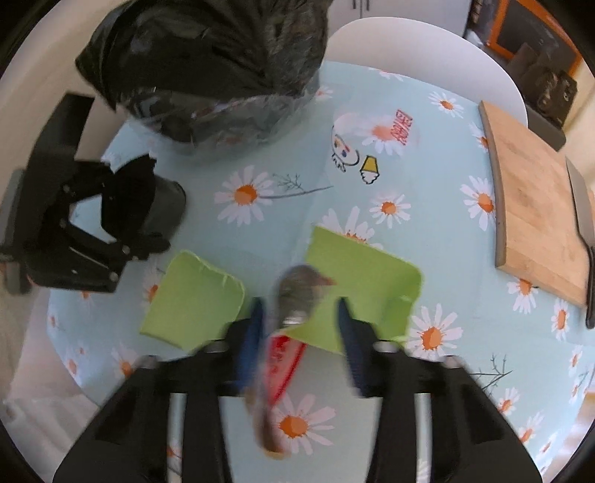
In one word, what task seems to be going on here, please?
Manipulation

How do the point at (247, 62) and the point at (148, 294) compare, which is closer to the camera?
point at (247, 62)

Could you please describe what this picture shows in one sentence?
A gripper holds a blurry, elongated object over a table with a light blue daisy-print cover, where there are two green items, a black plastic bag, a wooden board with a knife, and another black gripper-like device.

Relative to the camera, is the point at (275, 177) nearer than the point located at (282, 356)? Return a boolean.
False

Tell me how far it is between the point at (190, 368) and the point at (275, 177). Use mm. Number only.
179

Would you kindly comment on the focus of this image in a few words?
Blurry up close, clearer on the table

